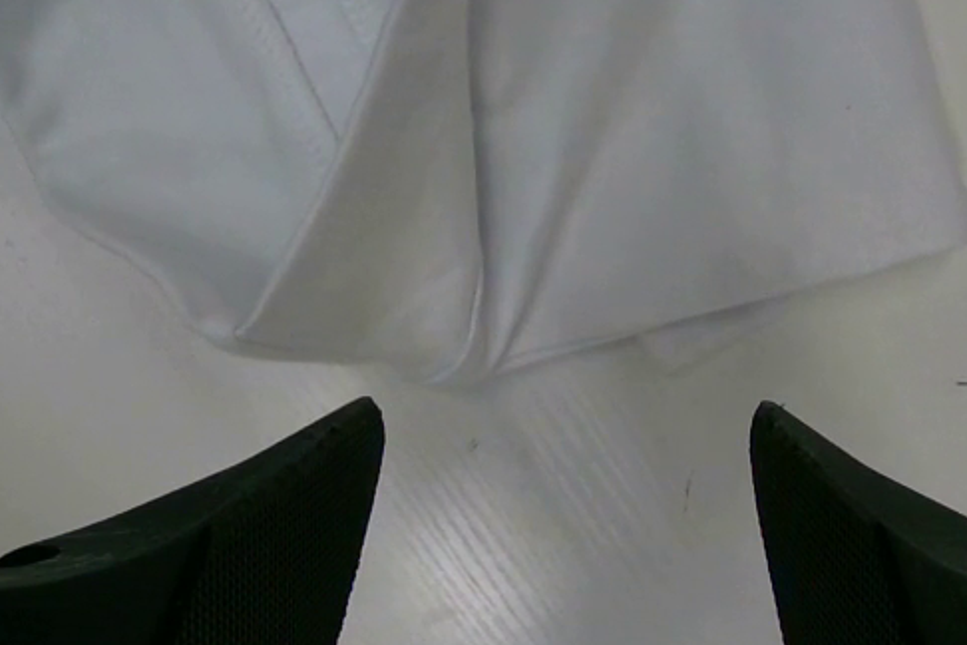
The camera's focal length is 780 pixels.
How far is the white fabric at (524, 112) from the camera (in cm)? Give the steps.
Real size ≈ 25.6 cm
Edge pixels: (4, 112), (942, 112)
Size in the image = 942 - 4 = 938 px
Distance from the camera = focal length · real size / size in the image = 780 · 25.6 / 938 = 21.3 cm
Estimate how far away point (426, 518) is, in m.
0.253
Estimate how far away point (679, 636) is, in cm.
27.5
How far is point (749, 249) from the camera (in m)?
0.233
